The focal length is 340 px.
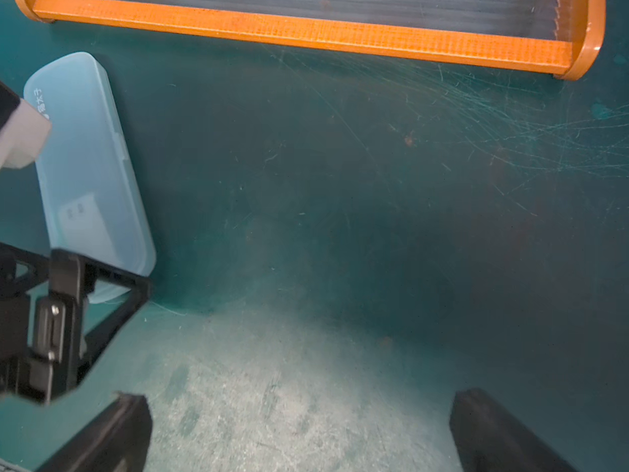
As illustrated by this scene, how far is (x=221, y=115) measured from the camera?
29.7 centimetres

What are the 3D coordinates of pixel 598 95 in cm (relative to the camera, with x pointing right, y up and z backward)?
(22.1, 10.3, -27.9)

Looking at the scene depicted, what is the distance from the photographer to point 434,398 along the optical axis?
0.781 feet

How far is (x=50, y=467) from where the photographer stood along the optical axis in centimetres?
6.2

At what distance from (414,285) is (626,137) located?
193 millimetres

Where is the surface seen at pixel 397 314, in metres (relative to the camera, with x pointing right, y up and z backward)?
(0.059, -0.053, -0.252)

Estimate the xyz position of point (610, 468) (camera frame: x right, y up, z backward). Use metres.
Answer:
(0.181, -0.133, -0.224)

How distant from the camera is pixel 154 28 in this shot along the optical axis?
0.305m

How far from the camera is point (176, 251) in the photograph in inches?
10.71

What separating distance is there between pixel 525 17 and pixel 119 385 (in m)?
0.425

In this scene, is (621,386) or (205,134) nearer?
(621,386)

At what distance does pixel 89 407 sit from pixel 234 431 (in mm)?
115

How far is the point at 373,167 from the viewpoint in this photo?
279 millimetres

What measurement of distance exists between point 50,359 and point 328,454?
17.8 cm

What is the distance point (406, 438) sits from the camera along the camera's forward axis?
234 millimetres

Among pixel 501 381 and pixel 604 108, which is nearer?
pixel 501 381

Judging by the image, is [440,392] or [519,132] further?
[519,132]

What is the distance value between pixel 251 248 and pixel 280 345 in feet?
0.241

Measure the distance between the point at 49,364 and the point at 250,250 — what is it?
0.144 metres

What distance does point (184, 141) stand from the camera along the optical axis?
29.3cm

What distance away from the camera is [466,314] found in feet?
0.819
